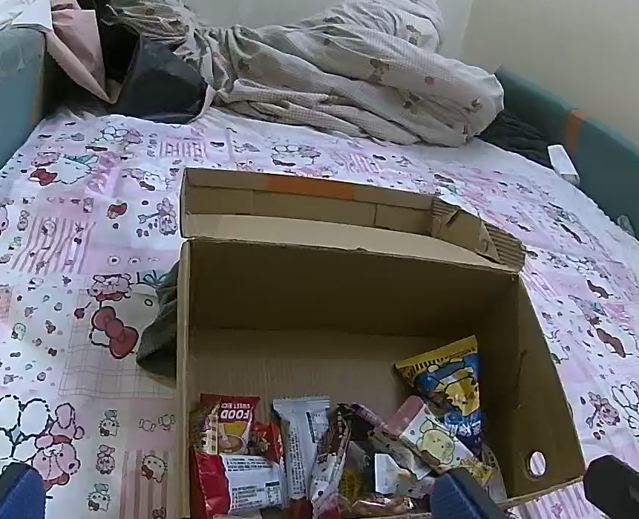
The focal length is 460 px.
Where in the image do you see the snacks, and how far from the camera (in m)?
(338, 457), 0.289 m

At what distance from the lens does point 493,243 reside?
1.391ft

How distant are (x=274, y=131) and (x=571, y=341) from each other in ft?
2.29

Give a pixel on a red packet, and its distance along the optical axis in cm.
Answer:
(231,431), 29.8 cm

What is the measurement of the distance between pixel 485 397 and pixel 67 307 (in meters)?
0.40

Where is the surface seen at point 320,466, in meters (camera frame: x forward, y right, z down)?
(0.288, 0.004, 0.139)

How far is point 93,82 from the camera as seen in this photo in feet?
2.66

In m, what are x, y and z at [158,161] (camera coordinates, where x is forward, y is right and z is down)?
(0.673, -0.243, -0.159)

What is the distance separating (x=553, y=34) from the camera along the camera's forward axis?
1.33 metres

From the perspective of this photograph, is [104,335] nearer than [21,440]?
No

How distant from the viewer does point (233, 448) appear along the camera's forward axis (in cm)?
29.0

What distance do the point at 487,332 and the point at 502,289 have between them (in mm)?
45

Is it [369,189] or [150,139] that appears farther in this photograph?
[150,139]

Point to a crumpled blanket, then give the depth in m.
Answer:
(353, 70), 1.031 m

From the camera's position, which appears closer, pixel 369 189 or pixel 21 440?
pixel 21 440

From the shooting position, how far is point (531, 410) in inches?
13.15

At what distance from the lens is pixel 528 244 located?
75.2 centimetres

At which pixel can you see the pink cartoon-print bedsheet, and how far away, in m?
[56,338], 0.352 m

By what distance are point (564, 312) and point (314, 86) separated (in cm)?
73.0

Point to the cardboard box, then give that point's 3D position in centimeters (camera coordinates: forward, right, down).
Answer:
(353, 293), at (36.1, 2.7, 2.6)

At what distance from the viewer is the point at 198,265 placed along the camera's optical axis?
308 millimetres

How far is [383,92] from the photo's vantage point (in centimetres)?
105.6

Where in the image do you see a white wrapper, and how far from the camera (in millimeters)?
(301, 449), 305 millimeters
